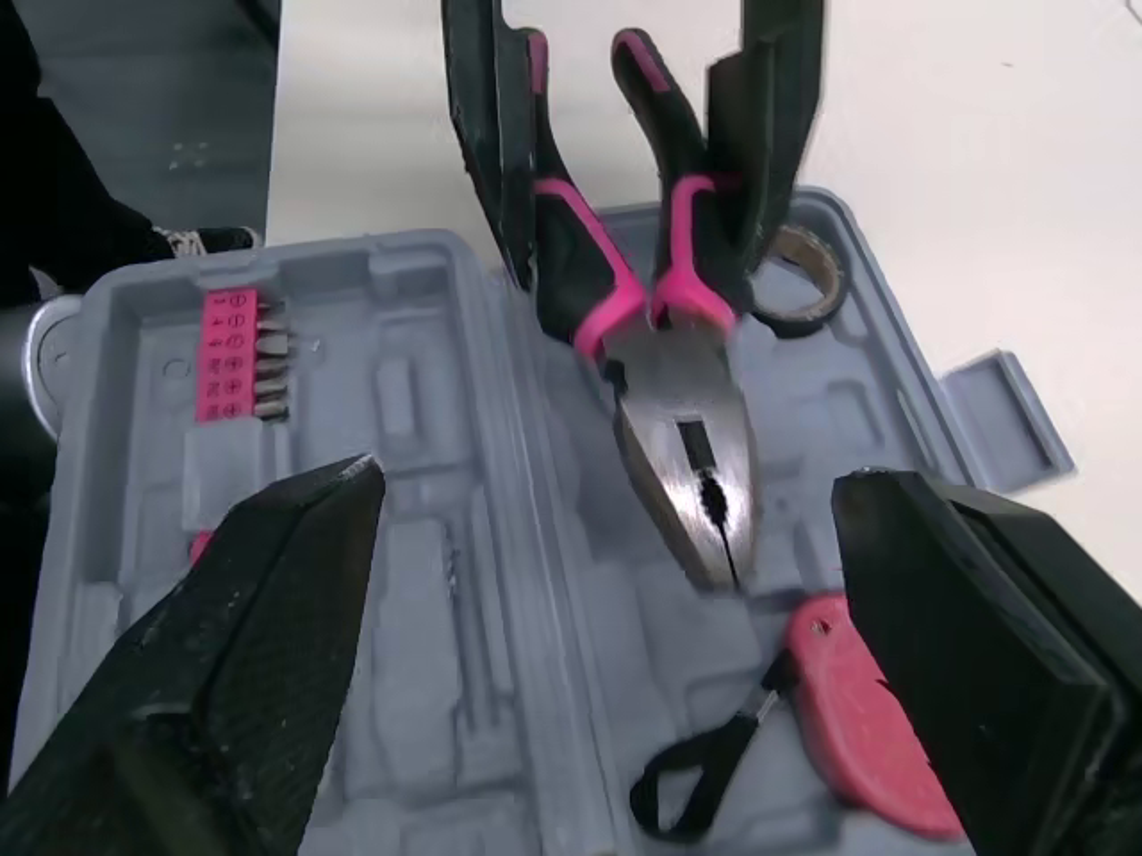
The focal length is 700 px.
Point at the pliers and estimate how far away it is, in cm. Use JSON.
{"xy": [684, 432], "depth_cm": 13.9}
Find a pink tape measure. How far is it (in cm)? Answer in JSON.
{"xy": [862, 744], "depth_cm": 16.2}
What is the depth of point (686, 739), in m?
0.168
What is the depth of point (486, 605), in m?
0.177
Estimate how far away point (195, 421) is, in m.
0.208
